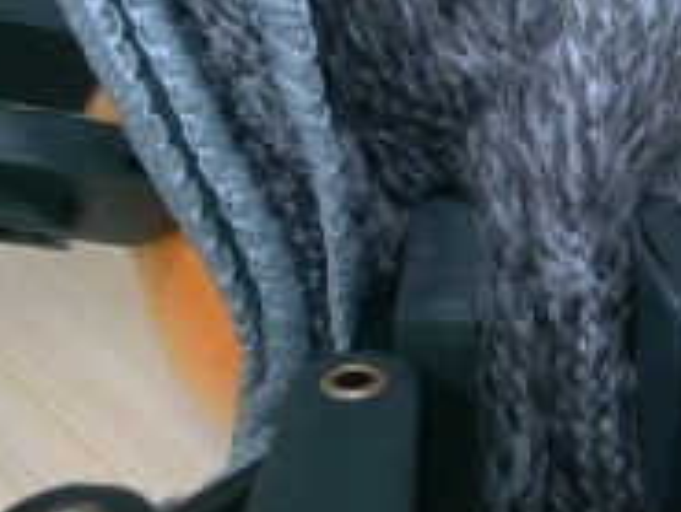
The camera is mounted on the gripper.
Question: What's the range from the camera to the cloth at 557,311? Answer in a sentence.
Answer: The cloth at 557,311 lies at roughly 0.085 m from the camera.

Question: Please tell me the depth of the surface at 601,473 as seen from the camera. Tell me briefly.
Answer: The surface at 601,473 is at a depth of 0.084 m.

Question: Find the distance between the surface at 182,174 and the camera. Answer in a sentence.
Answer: The camera's distance to the surface at 182,174 comes out to 0.094 m.

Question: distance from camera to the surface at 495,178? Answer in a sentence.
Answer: From where the picture was taken, the surface at 495,178 is about 0.090 m away.

